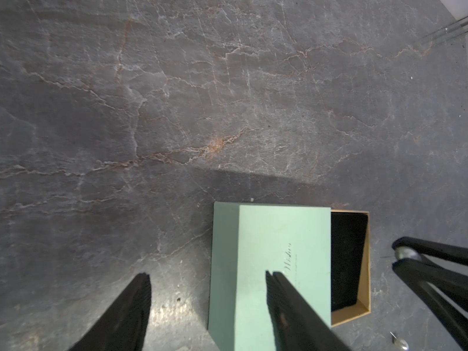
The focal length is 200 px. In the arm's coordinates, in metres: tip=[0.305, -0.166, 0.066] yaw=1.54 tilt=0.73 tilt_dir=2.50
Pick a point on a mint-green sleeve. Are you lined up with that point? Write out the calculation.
Mint-green sleeve: pixel (281, 259)
Where the gripper would land if lowered vertically: (172, 256)
Gap right in the picture ≈ 0.066 m
Gap up in the picture ≈ -0.001 m
Picture right, in the arm's axes = (cos(yaw), sin(yaw)) = (cos(1.54), sin(1.54)) = (0.031, 1.000)
Picture up, in the arm's axes = (-sin(yaw), cos(yaw)) = (-1.000, 0.031)
Move = gap right × picture right + gap up × picture up = 0.066 × (0.031, 1.000) + (-0.001) × (-1.000, 0.031) = (0.003, 0.066) m
Target = tip + move = (0.305, -0.166) + (0.003, 0.066) = (0.308, -0.100) m
Length of the move = √(0.003² + 0.066²) = 0.066 m
Lined up (within 0.02 m)? 0.066 ≥ 0.02, so no
